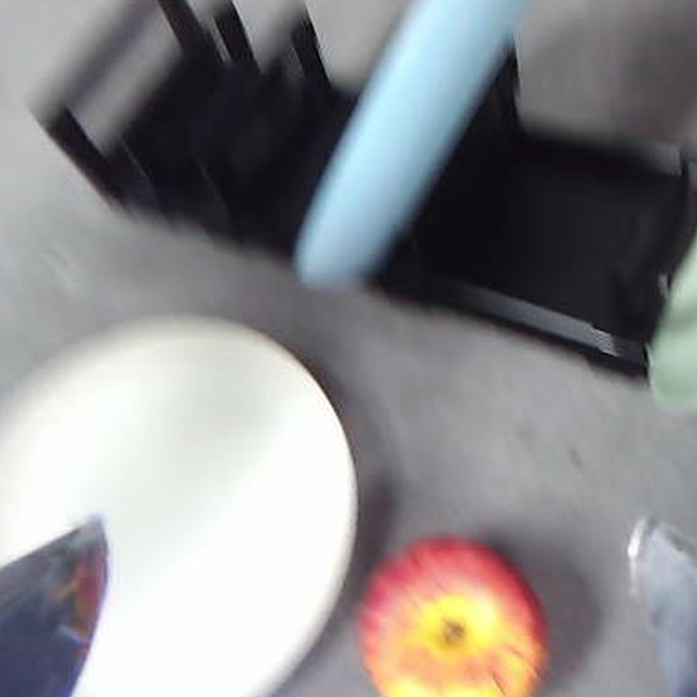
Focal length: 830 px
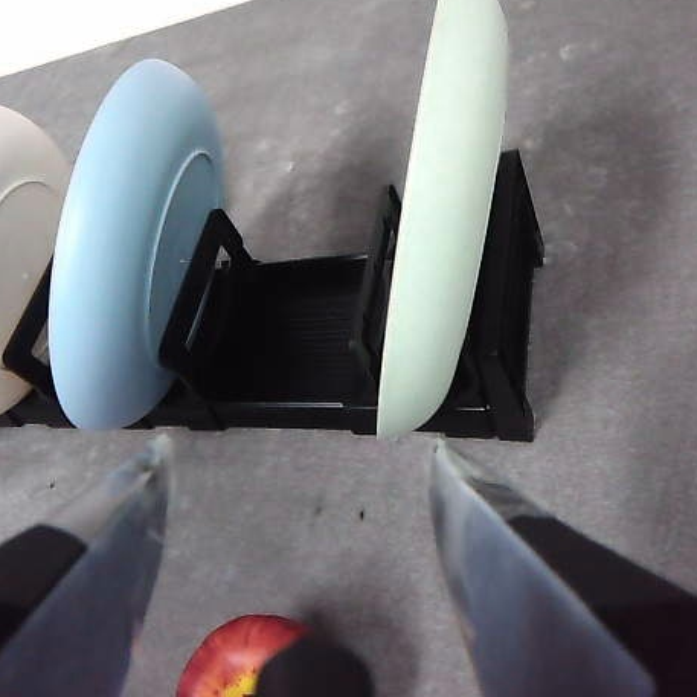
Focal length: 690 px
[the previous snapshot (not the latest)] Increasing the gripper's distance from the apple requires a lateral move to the left.
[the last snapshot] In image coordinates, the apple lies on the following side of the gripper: left.
